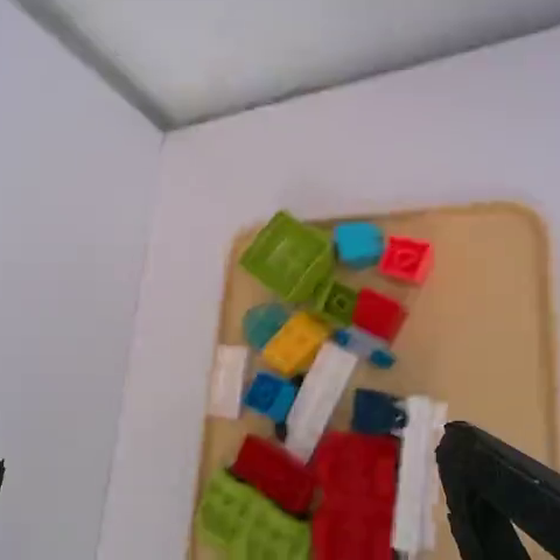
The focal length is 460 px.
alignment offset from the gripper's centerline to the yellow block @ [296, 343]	Right by 6.6 centimeters, down by 14.1 centimeters.
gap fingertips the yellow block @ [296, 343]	29.8 centimeters.
